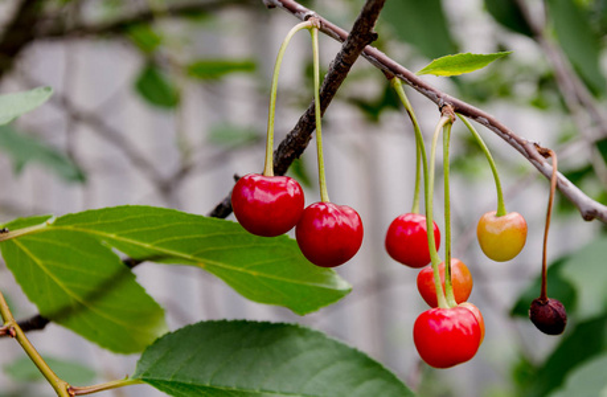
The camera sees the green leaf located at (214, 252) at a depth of 27.2 centimetres.
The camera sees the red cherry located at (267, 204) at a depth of 23.8 centimetres.
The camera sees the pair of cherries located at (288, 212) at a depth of 24.2 centimetres.
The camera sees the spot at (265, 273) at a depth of 27.6 centimetres.
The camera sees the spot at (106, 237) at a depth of 27.0 centimetres.
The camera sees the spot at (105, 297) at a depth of 28.9 centimetres.
